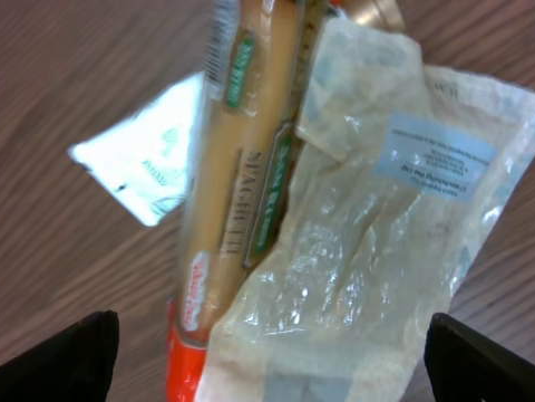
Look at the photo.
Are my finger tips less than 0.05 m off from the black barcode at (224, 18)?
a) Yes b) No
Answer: b)
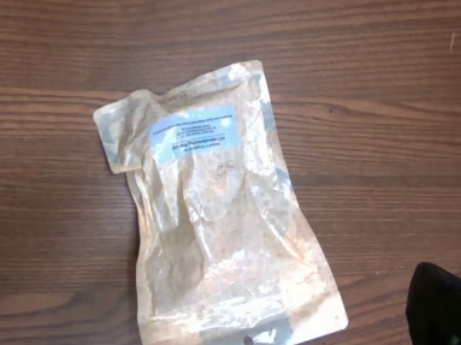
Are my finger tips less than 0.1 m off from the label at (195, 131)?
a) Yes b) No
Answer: b)
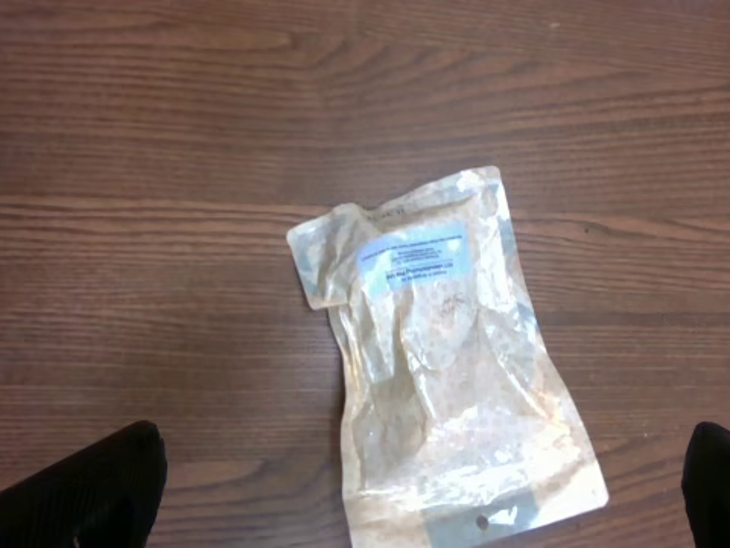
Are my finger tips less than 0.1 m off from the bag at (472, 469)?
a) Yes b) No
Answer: b)
